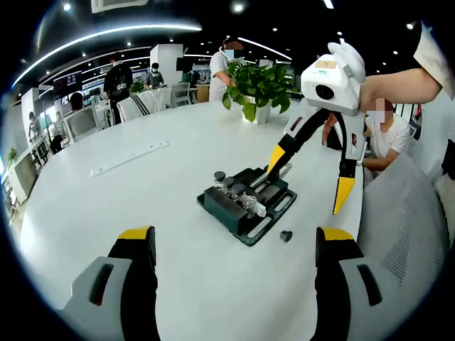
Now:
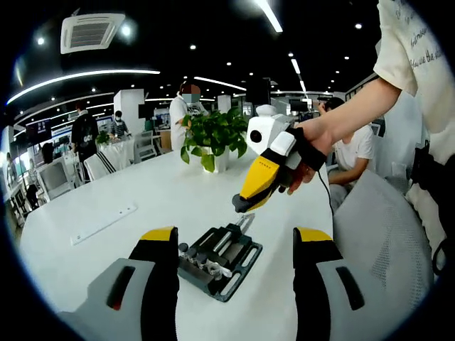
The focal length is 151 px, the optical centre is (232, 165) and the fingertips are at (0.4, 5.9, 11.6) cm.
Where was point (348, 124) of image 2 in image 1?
[398, 95]
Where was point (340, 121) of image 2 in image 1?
[391, 89]
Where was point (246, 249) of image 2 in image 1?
[281, 194]
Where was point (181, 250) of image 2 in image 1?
[216, 178]
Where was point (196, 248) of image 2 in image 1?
[234, 178]
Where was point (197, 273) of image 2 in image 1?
[229, 205]
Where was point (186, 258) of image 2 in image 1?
[220, 188]
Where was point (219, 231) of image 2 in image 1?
[255, 171]
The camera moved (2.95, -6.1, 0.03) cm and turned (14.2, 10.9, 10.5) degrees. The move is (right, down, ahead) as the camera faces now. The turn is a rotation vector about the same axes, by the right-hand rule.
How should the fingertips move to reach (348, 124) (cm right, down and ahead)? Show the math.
Same point in image 1: (398, 95)
Lens distortion: too large to triangulate
Depth ~ 20.7 cm
Right of the camera ~ 21.1 cm
Down from the camera ~ -7.4 cm
From the fingertips = (right, down, depth) - fingertips = (21.1, -7.4, 20.7) - (0.4, 5.9, 11.6) = (20.7, -13.3, 9.1) cm
Between the fingers? no
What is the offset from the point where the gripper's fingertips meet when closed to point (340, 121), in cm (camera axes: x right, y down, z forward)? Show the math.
Same point in image 1: (391, 89)
Lens distortion: too large to triangulate
Depth ~ 21.2 cm
Right of the camera ~ 19.5 cm
Down from the camera ~ -7.9 cm
From the fingertips = (right, down, depth) - fingertips = (19.5, -7.9, 21.2) - (0.4, 5.9, 11.6) = (19.1, -13.8, 9.6) cm
Between the fingers? no
